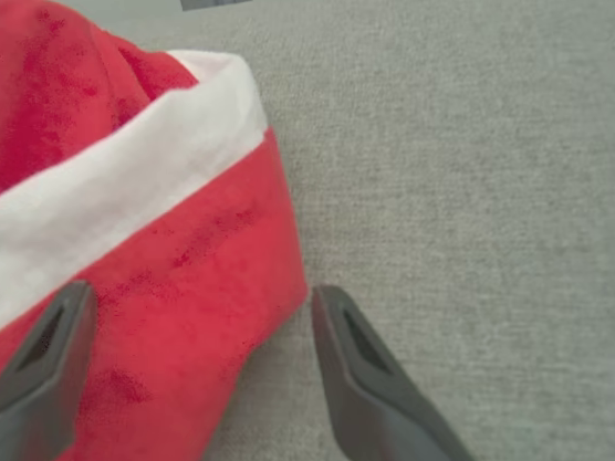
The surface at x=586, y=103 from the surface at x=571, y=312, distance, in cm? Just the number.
7.8

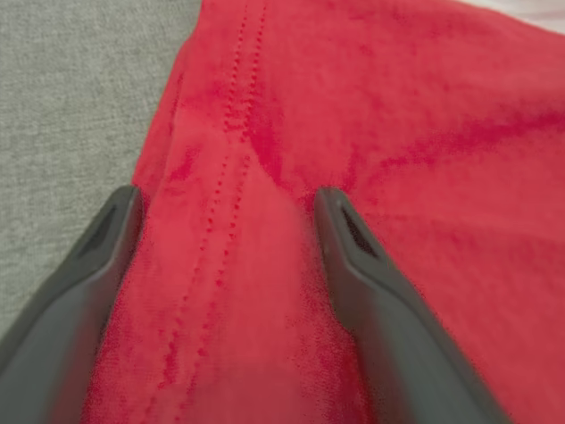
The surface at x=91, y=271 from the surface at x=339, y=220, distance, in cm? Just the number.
5.1

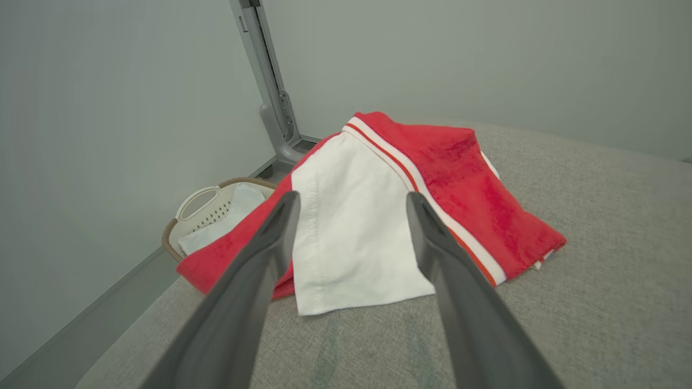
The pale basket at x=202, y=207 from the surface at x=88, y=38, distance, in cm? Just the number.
37.2

